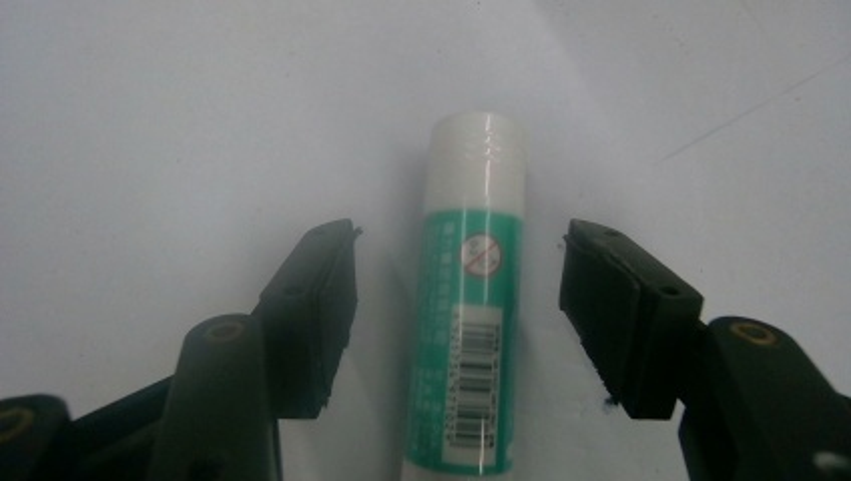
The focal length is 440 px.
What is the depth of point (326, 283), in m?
0.076
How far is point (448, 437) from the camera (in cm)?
9.1
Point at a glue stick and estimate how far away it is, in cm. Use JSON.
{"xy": [462, 375], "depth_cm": 9.3}
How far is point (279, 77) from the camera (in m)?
0.129
